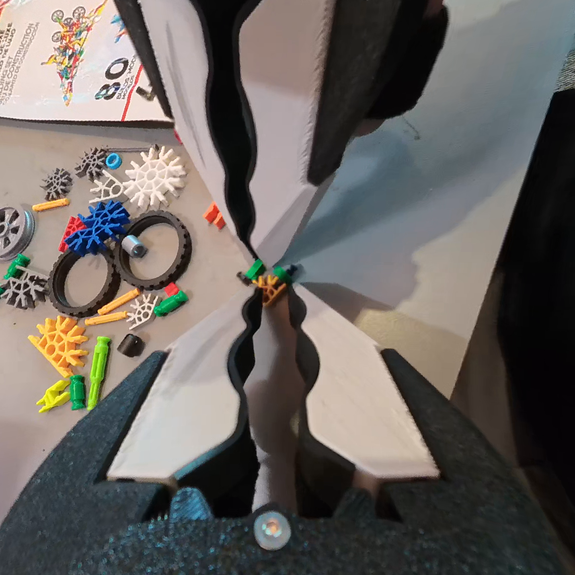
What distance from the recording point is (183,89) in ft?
0.35

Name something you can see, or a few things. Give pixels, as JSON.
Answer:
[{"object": "small yellow fan connector", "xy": [270, 287]}]

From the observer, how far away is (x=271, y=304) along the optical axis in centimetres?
15.5

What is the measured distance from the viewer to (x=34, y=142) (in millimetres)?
234

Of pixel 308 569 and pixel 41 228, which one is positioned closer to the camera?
pixel 308 569

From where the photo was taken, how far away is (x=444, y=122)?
166 millimetres

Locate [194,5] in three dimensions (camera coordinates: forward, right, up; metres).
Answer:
(0.089, -0.024, 0.069)

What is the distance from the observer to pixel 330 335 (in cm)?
10.1

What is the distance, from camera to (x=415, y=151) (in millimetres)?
164

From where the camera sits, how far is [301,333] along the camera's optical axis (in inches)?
4.10

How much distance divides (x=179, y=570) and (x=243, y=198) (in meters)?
0.12

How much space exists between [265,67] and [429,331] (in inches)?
4.29

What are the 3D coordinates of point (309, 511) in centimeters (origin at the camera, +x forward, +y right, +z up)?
(12.2, 0.9, -9.2)

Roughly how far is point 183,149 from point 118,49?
3.64 inches

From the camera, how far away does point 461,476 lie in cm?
6.0

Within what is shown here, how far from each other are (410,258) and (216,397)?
0.11 metres

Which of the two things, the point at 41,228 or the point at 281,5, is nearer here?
the point at 281,5

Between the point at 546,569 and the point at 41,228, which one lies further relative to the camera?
the point at 41,228
